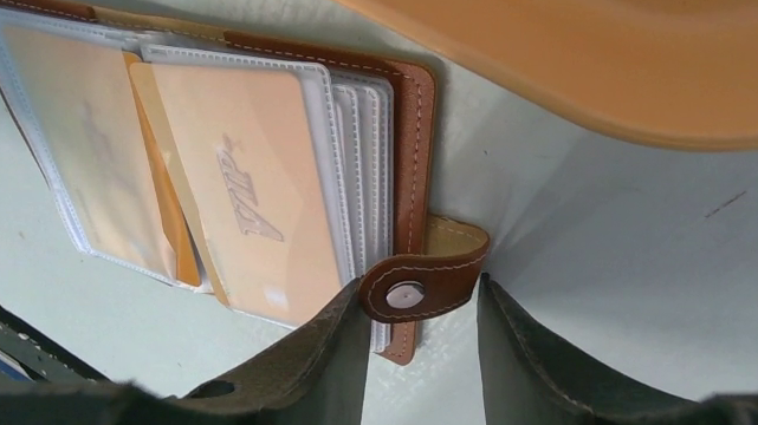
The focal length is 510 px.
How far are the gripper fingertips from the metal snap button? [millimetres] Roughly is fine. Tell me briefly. The separation between the fingertips and the metal snap button measures 21 mm.
